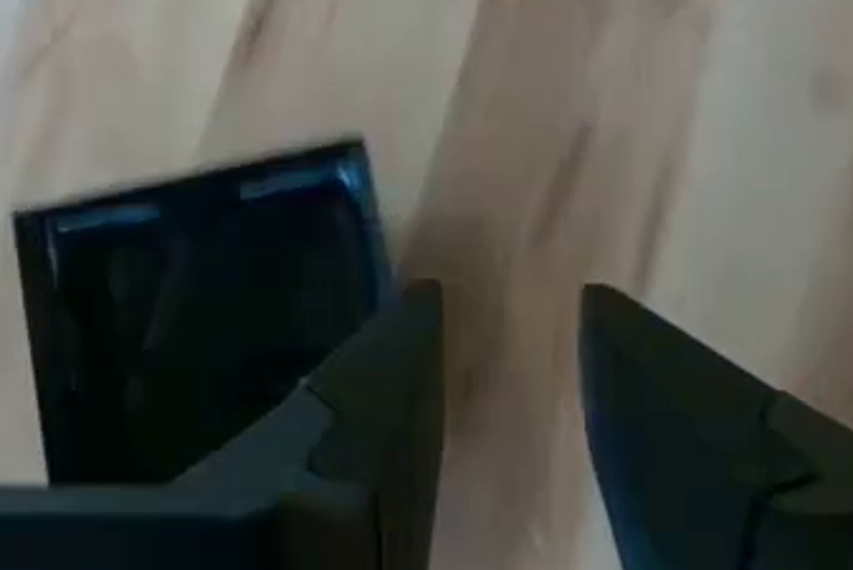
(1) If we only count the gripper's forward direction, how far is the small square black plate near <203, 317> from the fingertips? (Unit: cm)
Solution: 3.1 cm
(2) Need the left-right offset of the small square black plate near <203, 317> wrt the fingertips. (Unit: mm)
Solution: left 53 mm
